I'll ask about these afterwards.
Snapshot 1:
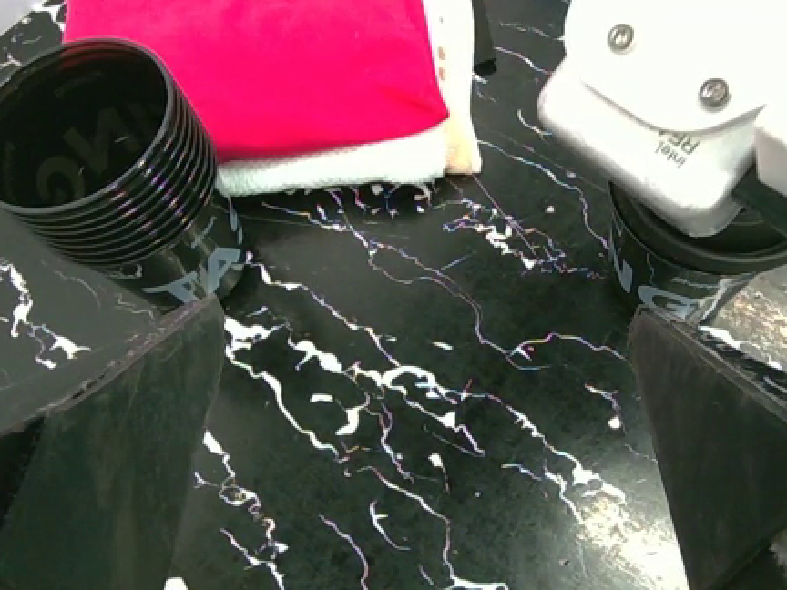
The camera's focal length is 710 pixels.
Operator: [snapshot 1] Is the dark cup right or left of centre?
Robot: left
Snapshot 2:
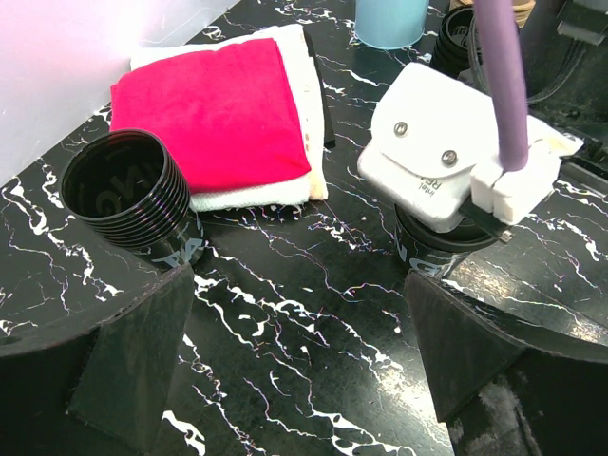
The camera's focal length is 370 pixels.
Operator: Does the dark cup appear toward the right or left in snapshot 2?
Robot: left
